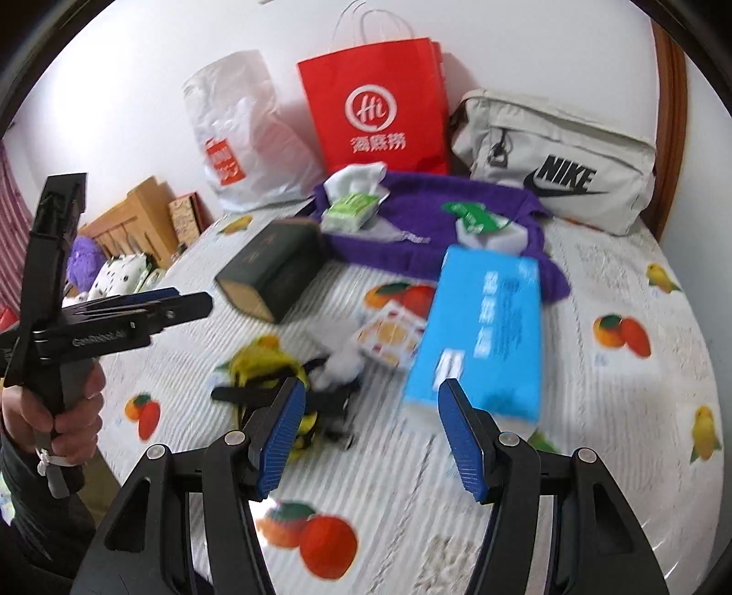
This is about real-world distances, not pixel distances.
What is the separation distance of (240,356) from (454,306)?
20.8 cm

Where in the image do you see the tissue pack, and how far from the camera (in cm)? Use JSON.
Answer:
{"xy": [484, 330], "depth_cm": 17.9}

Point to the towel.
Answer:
[438,206]

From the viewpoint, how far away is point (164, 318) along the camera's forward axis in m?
0.141

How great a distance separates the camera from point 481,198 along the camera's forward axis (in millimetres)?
388

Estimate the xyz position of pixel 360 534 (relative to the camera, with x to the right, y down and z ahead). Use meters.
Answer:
(-0.008, 0.155, 0.149)

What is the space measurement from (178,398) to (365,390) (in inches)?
8.32

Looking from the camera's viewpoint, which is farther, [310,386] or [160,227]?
[160,227]

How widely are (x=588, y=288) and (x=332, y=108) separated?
471 millimetres

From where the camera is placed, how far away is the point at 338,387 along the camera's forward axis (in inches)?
8.59

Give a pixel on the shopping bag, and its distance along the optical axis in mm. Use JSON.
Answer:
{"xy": [379, 105], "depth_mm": 368}

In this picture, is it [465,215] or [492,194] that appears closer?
[465,215]

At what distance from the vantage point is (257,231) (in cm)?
45.9

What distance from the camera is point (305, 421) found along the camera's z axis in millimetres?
193

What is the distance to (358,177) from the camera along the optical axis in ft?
1.321

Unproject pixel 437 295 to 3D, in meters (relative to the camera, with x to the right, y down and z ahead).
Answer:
(0.050, -0.011, 0.213)

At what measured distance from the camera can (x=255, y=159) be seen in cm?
41.1

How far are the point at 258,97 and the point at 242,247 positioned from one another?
0.886ft

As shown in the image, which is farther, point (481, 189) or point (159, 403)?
point (481, 189)

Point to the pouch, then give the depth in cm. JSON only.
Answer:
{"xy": [557, 160], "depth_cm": 29.5}

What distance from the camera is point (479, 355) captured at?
0.550 feet
